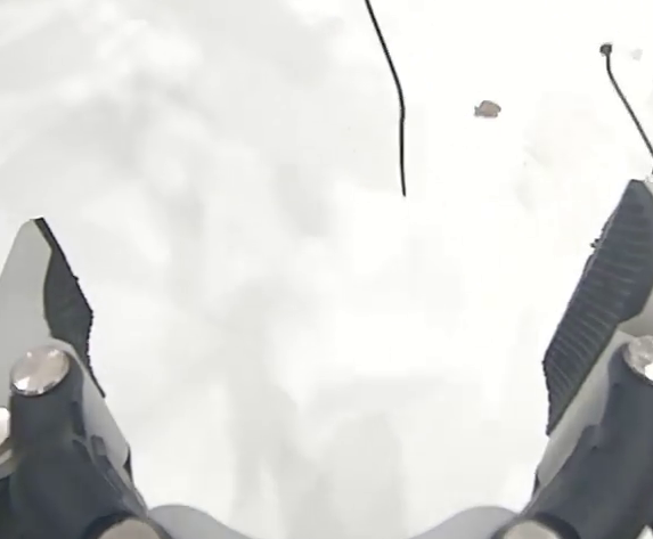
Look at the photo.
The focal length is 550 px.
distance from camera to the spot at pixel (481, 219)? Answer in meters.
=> About 0.247 m
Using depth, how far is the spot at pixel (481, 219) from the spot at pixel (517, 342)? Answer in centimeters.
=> About 5.4 cm
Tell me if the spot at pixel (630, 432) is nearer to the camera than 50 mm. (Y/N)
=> N
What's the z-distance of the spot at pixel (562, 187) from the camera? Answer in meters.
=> About 0.250 m
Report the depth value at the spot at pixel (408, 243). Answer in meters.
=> About 0.245 m
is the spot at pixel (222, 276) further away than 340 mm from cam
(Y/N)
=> N
